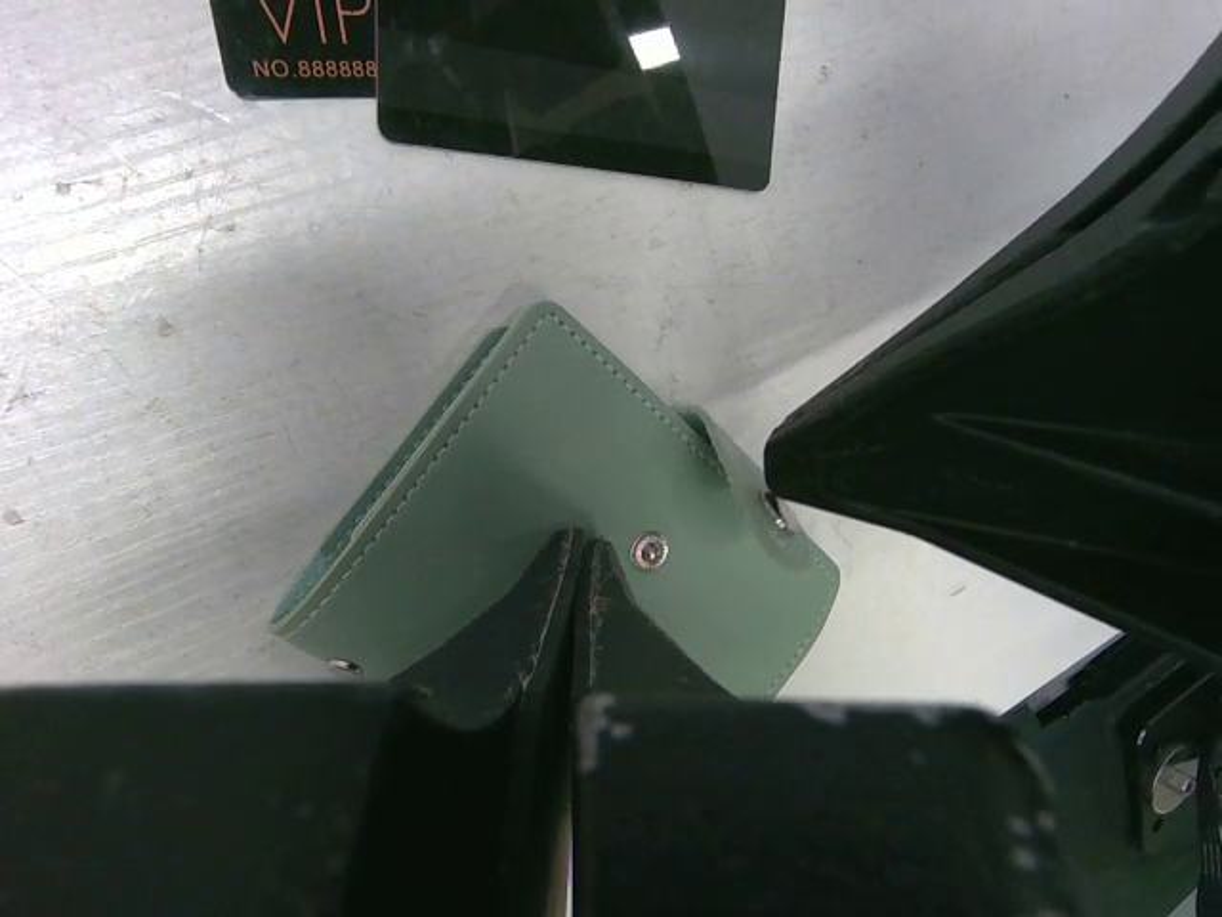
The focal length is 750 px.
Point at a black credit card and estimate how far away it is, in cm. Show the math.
Pixel: (287, 48)
Opposite edges: (220, 48), (375, 48)
Apparent span = 375 - 220 = 155 px
Physical span ≈ 2.5 cm
Distance from the camera = focal length × physical span / apparent span = 750 × 2.5 / 155 = 12.1 cm
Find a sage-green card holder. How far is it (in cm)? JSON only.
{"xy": [545, 438], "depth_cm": 14.5}
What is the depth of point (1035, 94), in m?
0.197
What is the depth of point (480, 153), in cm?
14.1
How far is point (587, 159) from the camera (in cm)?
15.0
